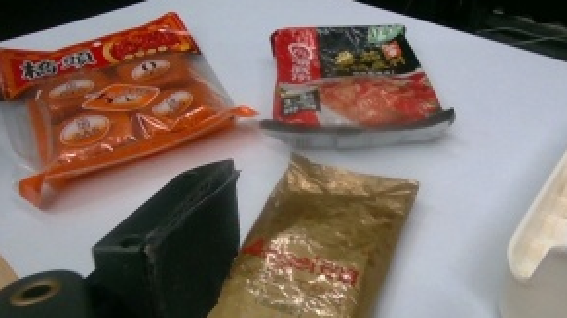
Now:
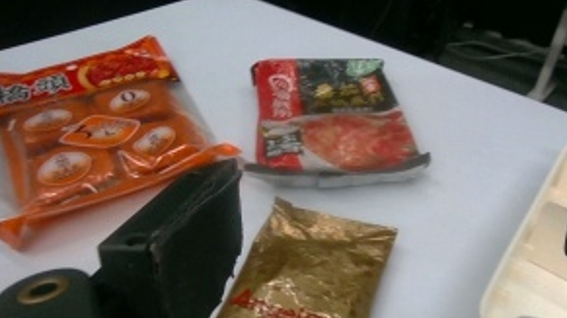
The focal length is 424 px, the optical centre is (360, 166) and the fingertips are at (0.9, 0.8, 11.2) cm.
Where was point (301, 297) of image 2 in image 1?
[315, 246]
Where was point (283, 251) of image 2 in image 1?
[299, 204]
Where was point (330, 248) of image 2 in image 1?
[347, 201]
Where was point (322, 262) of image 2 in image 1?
[339, 213]
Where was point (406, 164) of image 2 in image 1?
[428, 120]
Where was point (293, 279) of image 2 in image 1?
[308, 230]
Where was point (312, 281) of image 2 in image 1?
[328, 232]
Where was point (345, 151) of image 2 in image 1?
[365, 107]
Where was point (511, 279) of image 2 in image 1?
[544, 233]
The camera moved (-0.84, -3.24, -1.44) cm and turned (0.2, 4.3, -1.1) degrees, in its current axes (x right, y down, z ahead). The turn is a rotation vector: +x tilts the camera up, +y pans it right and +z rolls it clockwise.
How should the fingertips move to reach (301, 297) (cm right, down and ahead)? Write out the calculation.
In image 1: (315, 246)
Lens distortion: small
Without the rotation = (315, 246) rotated by (-0.2, -4.3, 1.1) degrees = (281, 247)
Shift in y = 247 - 297 = -50 px
Pixels from centre = 247 - 166 = 81 px
Depth = (focal length * move down - pixels from centre * move ahead) / shift = (424 * (-3.24) - 81 * (-1.44)) / (-50) = (-1373.76 - (-116.64)) / (-50) = -1257.12 / (-50) = 25.1 cm
Right of the camera = (x - centre x) * depth / focal length = (301 - 360) * 25.1 / 424 = -3.5 cm
Down from the camera = (y - centre y) * depth / focal length = (297 - 166) * 25.1 / 424 = 7.8 cm
Offset = (right, down, depth) - fingertips = (-3.5, 7.8, 25.1) - (0.9, 0.8, 11.2) = (-4.4, 7.0, 13.9) cm
Would closing now pinch that exact spot? no
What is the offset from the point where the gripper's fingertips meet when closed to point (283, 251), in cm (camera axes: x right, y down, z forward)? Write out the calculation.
In image 1: (299, 204)
Lens distortion: small
Without the rotation = (299, 204) rotated by (-0.2, -4.3, 1.1) degrees = (265, 205)
Shift in y = 205 - 251 = -46 px
Pixels from centre = 205 - 166 = 39 px
Depth = (focal length * move down - pixels from centre * move ahead) / shift = (424 * (-3.24) - 39 * (-1.44)) / (-46) = (-1373.76 - (-56.16)) / (-46) = -1317.6 / (-46) = 28.6 cm
Right of the camera = (x - centre x) * depth / focal length = (283 - 360) * 28.6 / 424 = -5.2 cm
Down from the camera = (y - centre y) * depth / focal length = (251 - 166) * 28.6 / 424 = 5.7 cm
Offset = (right, down, depth) - fingertips = (-5.2, 5.7, 28.6) - (0.9, 0.8, 11.2) = (-6.1, 4.9, 17.4) cm
Would closing now pinch that exact spot? no
